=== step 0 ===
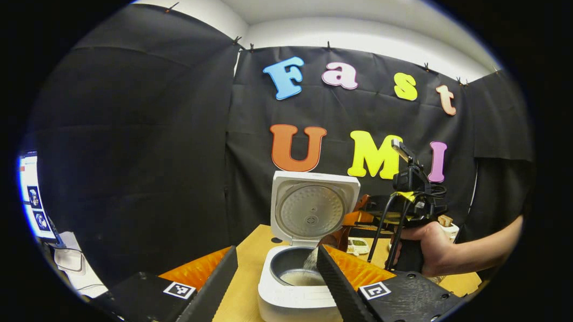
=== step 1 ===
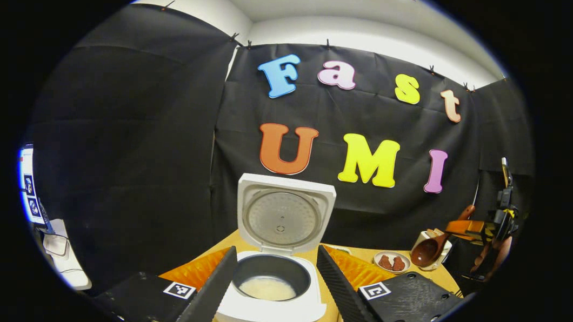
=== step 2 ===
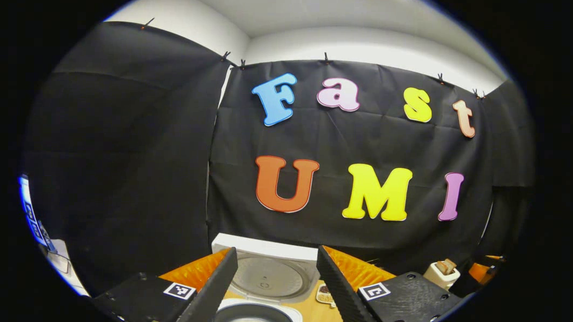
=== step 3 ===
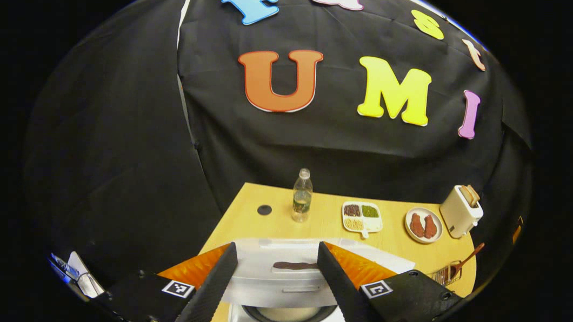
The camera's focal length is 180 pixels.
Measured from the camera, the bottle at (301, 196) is 46.9 cm away.
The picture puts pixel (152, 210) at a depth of 56.0 cm.
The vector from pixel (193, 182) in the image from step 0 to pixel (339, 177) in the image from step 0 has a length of 71.4 cm.
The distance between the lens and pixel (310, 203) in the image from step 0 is 41.8 cm.
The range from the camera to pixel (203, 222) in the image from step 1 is 89.6 cm.
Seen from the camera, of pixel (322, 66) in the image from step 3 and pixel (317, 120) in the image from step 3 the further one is pixel (317, 120) in the image from step 3.
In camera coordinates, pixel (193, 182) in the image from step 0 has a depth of 78.5 cm.
